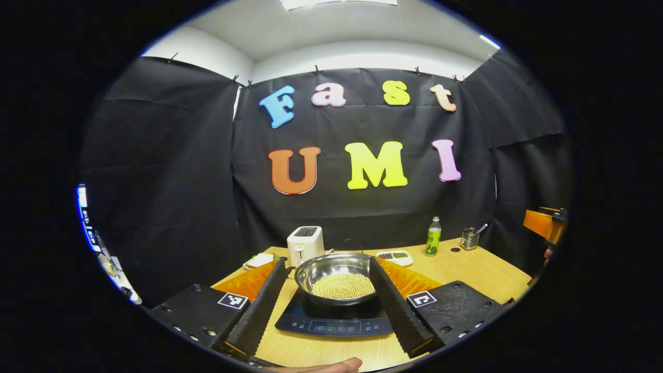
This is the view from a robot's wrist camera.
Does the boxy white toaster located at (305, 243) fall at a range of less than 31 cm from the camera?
No
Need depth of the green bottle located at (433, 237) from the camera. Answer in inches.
22.7 in
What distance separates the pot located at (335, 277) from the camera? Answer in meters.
0.443 m
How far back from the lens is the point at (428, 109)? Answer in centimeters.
84.9 cm
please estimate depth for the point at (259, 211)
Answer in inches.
37.0 in
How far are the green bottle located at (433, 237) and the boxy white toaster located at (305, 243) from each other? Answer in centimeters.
52.8 cm
